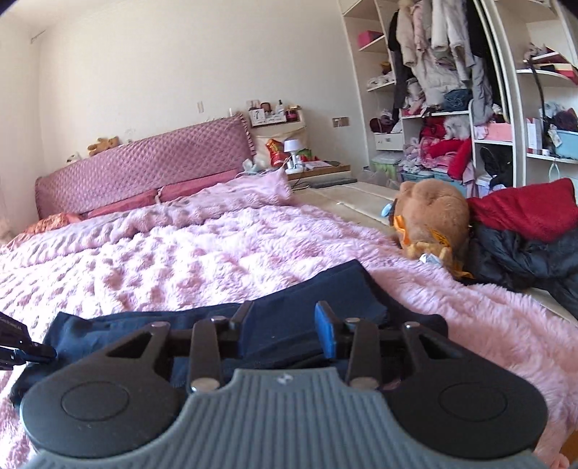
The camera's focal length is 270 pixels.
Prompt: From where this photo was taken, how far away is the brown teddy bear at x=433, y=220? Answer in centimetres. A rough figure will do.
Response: 42 centimetres or so.

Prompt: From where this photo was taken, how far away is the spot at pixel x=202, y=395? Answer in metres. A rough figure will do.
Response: 0.05 metres.

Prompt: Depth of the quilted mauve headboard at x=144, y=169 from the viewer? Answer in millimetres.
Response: Approximately 1850 millimetres.

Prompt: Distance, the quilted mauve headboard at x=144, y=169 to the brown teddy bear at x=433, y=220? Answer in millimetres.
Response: I get 2044 millimetres.

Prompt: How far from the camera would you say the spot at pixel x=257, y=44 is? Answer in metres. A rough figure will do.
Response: Roughly 1.99 metres.

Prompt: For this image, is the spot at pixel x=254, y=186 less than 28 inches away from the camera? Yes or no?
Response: no

